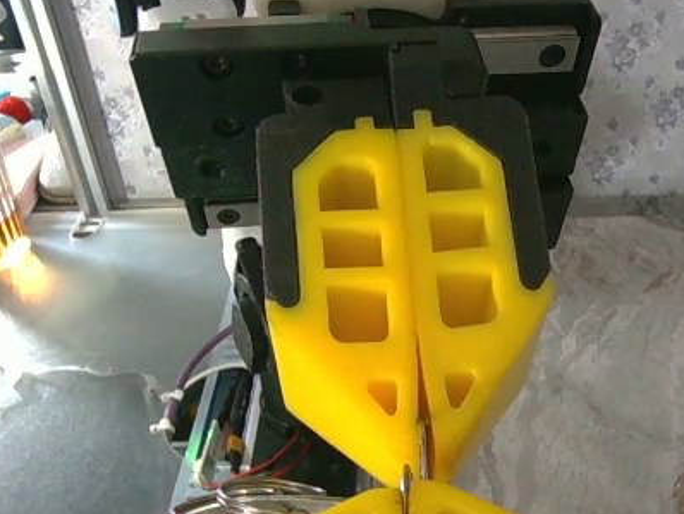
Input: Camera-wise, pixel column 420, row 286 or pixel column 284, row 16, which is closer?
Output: pixel column 420, row 286
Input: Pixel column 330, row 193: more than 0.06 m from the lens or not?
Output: yes
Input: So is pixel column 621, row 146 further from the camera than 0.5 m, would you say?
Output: yes
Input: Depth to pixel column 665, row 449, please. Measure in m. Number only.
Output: 0.440
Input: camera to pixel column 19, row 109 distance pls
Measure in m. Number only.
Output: 0.919
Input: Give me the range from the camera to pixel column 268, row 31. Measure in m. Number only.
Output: 0.144
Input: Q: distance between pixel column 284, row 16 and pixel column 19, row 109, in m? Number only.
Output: 0.882
